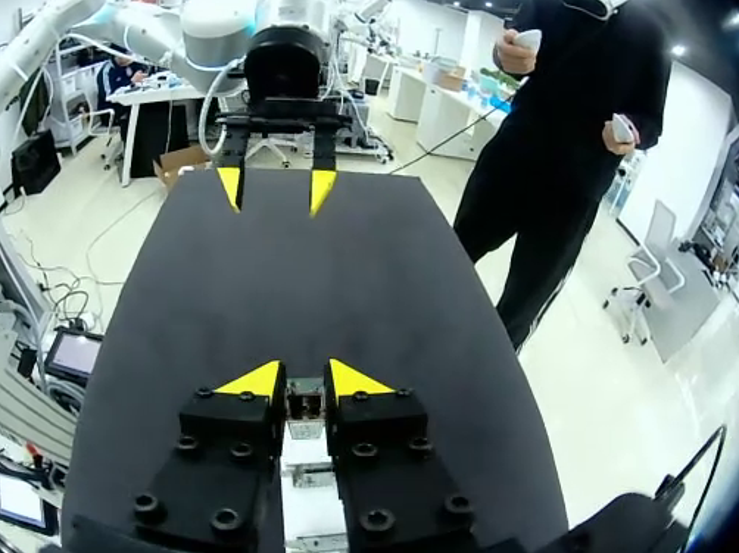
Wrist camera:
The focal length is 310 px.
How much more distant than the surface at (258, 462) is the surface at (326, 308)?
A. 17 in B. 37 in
A
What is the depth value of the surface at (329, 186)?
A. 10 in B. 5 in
A
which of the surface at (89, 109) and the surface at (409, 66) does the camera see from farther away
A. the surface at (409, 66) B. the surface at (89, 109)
A
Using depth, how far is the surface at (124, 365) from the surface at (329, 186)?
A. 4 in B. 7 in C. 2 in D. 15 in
D
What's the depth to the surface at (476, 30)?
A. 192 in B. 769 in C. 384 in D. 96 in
A
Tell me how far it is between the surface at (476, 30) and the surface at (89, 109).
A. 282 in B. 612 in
A
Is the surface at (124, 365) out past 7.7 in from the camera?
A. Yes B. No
A
